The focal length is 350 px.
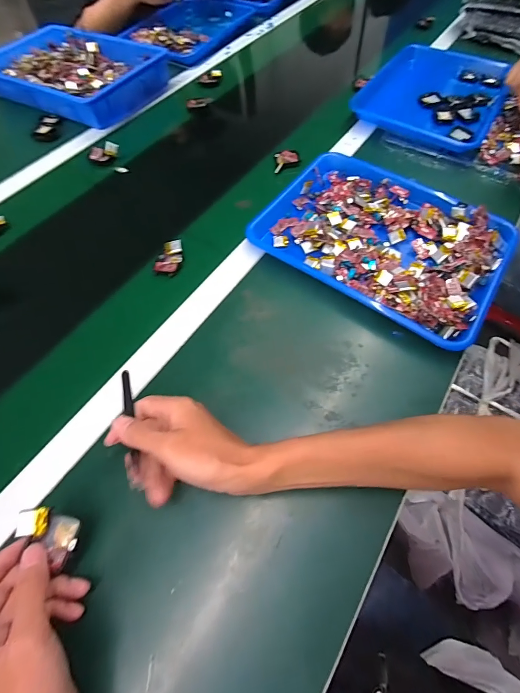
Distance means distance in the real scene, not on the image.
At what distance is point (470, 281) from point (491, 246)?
3.52 inches

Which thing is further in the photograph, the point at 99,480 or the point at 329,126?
the point at 329,126

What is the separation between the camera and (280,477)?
304 millimetres

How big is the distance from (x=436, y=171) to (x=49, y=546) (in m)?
0.739

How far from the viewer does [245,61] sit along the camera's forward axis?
80.58 inches

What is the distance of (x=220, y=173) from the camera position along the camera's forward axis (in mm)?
1611

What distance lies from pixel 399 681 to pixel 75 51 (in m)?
1.239

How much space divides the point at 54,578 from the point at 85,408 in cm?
15.6

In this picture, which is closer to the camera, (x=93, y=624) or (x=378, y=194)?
(x=93, y=624)

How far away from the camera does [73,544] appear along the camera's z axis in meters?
0.331

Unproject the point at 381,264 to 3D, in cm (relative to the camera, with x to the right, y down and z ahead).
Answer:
(16.7, -11.4, 45.1)

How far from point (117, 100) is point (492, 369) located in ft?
3.012

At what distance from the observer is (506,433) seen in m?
0.283

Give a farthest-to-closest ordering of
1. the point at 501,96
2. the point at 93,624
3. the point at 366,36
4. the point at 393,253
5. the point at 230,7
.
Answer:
the point at 366,36
the point at 230,7
the point at 501,96
the point at 393,253
the point at 93,624

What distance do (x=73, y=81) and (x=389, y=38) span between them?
5.237ft

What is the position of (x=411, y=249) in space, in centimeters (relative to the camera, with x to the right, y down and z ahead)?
(22.0, -14.2, 47.0)

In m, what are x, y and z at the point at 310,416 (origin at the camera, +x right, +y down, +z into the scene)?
(0.059, 0.076, 0.398)

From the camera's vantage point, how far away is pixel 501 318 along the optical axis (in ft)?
2.829

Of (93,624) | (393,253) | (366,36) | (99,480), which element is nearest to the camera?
(93,624)

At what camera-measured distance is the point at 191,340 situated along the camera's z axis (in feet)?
1.447

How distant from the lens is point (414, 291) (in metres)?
0.420

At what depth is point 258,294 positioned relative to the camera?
46.4cm

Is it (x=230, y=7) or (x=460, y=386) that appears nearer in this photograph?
(x=460, y=386)
